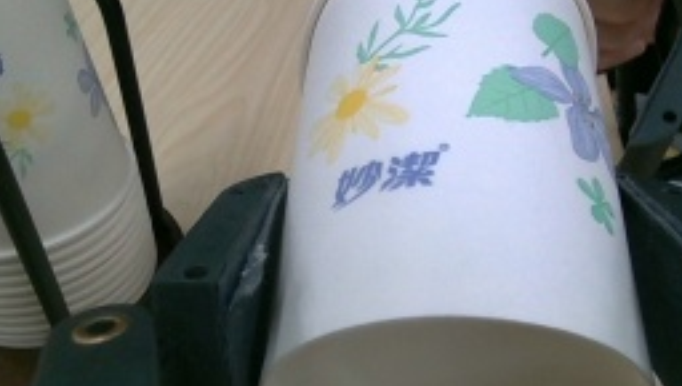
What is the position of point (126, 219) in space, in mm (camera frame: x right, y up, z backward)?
(-76, -9, -213)

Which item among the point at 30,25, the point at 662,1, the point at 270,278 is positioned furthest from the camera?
the point at 662,1

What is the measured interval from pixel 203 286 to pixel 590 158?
2.08 inches

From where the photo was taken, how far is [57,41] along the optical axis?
165mm

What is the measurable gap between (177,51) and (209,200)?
14.5 cm

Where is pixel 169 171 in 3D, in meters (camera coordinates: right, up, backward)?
(-0.088, 0.011, -0.308)

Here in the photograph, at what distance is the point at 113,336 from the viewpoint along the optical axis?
6.6 centimetres

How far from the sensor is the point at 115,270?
0.712ft

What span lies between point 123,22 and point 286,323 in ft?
0.512

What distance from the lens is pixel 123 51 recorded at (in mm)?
201

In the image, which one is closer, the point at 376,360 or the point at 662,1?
the point at 376,360

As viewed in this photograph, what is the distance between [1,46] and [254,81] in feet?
0.758

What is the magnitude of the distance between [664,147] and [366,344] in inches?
3.78

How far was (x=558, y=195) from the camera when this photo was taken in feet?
0.227

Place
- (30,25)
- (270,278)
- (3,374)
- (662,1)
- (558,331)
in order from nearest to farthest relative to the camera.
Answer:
(558,331) < (270,278) < (30,25) < (662,1) < (3,374)

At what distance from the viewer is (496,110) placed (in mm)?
74

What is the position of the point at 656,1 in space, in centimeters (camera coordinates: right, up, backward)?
(10.7, 6.5, -18.5)

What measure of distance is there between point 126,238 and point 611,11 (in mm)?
187

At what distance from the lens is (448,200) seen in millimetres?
67

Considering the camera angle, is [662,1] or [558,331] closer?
[558,331]

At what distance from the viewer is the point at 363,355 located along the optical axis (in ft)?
0.223

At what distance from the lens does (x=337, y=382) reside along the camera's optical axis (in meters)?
0.074

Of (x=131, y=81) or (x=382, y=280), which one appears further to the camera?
(x=131, y=81)
